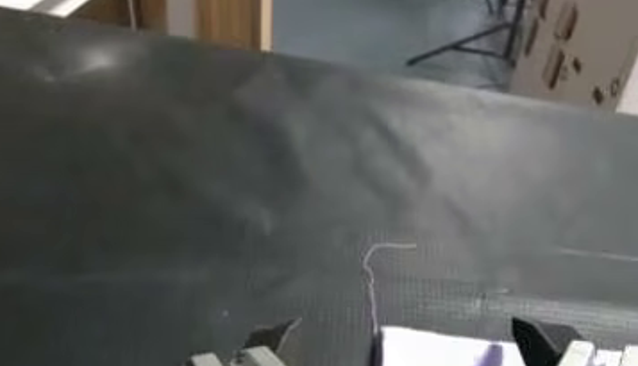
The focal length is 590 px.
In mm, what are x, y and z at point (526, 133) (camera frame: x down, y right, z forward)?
(-32, 134, 365)

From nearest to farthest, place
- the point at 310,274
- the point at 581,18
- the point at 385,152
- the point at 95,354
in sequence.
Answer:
the point at 95,354 < the point at 310,274 < the point at 385,152 < the point at 581,18

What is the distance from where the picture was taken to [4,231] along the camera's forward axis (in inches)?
10.30

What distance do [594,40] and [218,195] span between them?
1.217 meters

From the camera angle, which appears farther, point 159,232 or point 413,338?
point 159,232

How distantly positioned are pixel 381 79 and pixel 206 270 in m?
0.205

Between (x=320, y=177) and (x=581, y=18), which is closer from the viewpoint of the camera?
(x=320, y=177)

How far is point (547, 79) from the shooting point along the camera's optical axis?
153.7 centimetres

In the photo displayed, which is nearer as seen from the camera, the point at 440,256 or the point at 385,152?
the point at 440,256

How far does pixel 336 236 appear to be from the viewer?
10.84 inches

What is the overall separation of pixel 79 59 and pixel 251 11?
569mm

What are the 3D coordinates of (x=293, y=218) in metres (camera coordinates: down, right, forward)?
(0.017, -0.011, 0.282)

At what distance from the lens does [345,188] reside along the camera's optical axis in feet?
0.999

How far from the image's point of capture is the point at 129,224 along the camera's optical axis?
27.1 cm

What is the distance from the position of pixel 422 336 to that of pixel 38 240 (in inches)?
6.47

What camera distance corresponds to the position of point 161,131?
13.01 inches

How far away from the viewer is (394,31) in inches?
100.96

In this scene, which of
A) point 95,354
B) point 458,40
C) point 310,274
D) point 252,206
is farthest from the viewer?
point 458,40

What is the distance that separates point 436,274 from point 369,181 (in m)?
0.071

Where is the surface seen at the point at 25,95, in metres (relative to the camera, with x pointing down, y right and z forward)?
(-0.048, -0.160, 0.345)

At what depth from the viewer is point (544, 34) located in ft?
5.196

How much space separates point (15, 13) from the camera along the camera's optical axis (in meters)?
0.422

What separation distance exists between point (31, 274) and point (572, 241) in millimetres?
245
